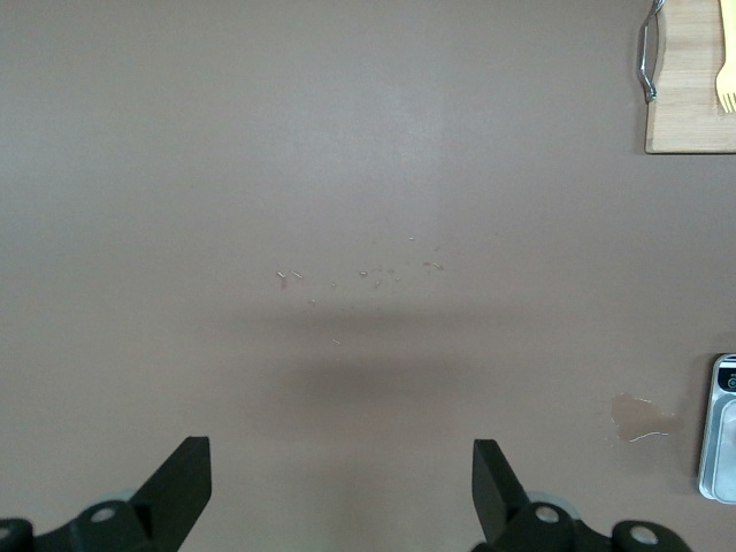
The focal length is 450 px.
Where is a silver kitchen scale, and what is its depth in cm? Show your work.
Position in the image: (717, 480)
Opposite edges: (717, 359), (717, 500)
Size in pixels = 500 - 359 = 141 px
Actual size: about 19.1 cm
Distance = focal length * actual size / size in pixels = 450 * 19.1 / 141 = 61.0 cm
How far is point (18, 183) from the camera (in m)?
0.574
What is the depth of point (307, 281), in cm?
58.4
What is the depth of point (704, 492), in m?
0.593
